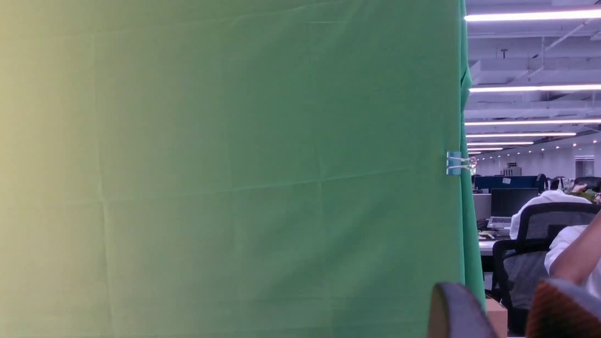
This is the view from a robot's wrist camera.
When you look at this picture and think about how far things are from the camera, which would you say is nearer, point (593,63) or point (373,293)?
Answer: That's point (373,293).
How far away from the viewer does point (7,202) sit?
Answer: Somewhere near 0.75 meters.
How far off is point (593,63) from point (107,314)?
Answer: I'd say 6.18 meters.
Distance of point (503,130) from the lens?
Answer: 6.29 meters or so.
